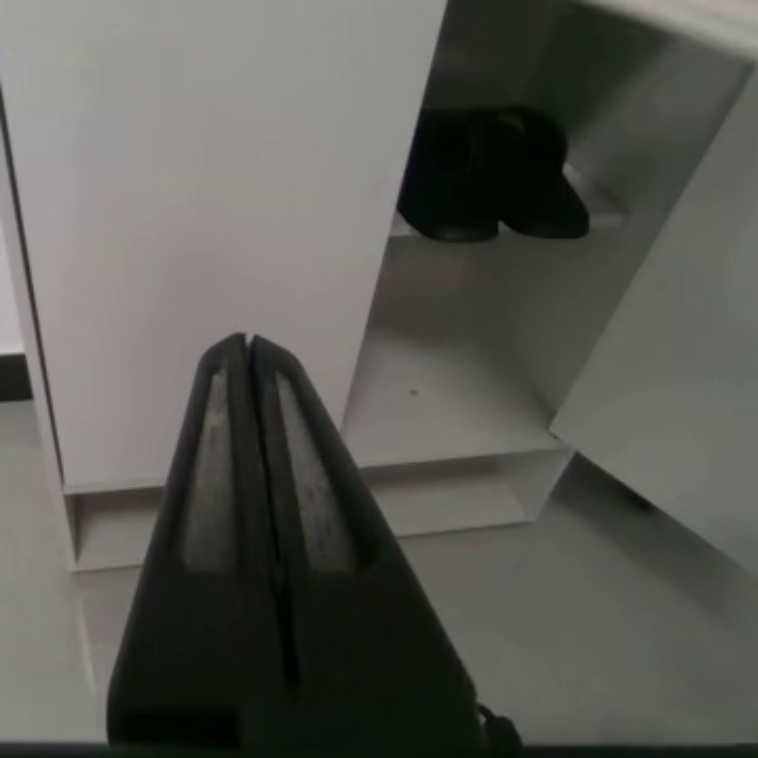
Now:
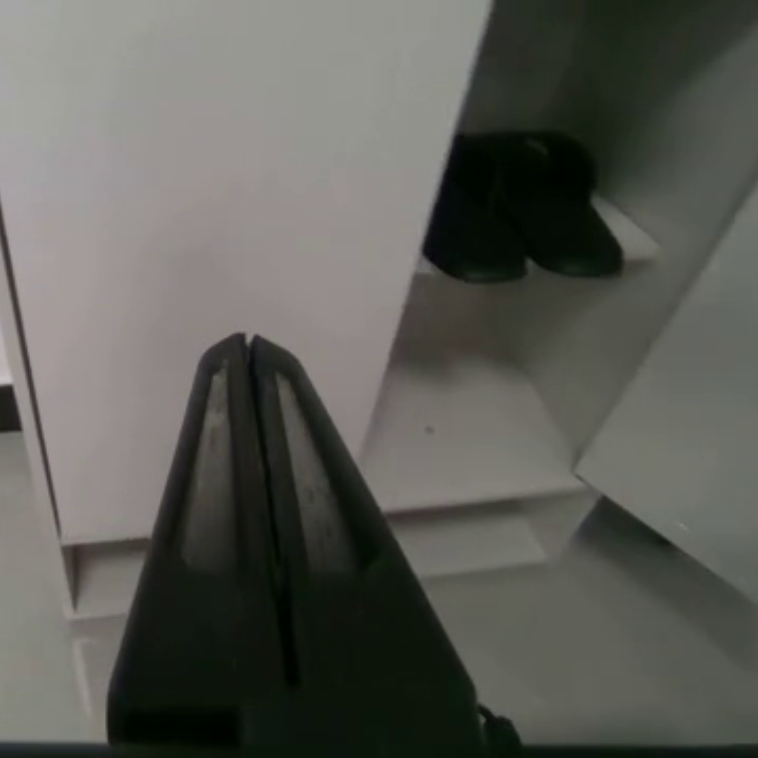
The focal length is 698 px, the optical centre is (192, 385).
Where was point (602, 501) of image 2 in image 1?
[577, 458]
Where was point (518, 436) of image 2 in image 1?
[496, 396]
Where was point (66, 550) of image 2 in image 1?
[69, 499]
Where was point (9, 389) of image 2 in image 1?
[21, 359]
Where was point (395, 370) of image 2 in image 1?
[374, 335]
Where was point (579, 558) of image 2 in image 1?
[556, 517]
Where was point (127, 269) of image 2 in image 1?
[128, 217]
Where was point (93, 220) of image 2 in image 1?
[98, 170]
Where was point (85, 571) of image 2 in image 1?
[88, 523]
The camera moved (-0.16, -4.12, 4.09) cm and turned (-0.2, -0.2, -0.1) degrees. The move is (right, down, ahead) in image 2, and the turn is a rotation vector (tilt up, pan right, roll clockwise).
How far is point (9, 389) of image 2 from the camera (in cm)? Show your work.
Same point in image 1: (21, 359)
Lens distortion: small
Corrected for the turn = (21, 359) rotated by (0.2, 0.2, 0.1) degrees = (24, 356)
Parallax in y = 356 - 389 = -33 px
Pixels from centre = 356 - 385 = -29 px
Depth = (focal length * move down - pixels from centre * move ahead) / parallax = (698 * (-4.12) - (-29) * 4.09) / (-33) = (-2875.76 - (-118.61)) / (-33) = -2757.15 / (-33) = 83.5 cm
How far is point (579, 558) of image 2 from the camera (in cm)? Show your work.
Same point in image 1: (556, 517)
Lens distortion: small
Corrected for the turn = (556, 517) rotated by (0.2, 0.2, 0.1) degrees = (559, 515)
Parallax in y = 515 - 558 = -43 px
Pixels from centre = 515 - 385 = 130 px
Depth = (focal length * move down - pixels from centre * move ahead) / parallax = (698 * (-4.12) - 130 * 4.09) / (-43) = (-2875.76 - 531.7) / (-43) = -3407.46 / (-43) = 79.2 cm
